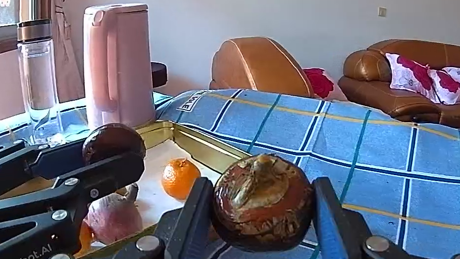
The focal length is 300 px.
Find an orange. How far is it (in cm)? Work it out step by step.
Location: (180, 171)
Endpoints: (168, 194), (189, 160)
Size in pixels = sqrt((189 - 168)^2 + (194 - 160)^2) = 40 px
Actual size ≈ 4.5 cm
Depth = focal length * actual size / size in pixels = 300 * 4.5 / 40 = 33.8 cm
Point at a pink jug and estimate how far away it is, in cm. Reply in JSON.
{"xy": [117, 69], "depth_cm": 46.4}
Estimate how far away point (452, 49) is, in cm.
271.5
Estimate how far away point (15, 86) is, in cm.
134.4
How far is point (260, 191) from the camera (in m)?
0.104
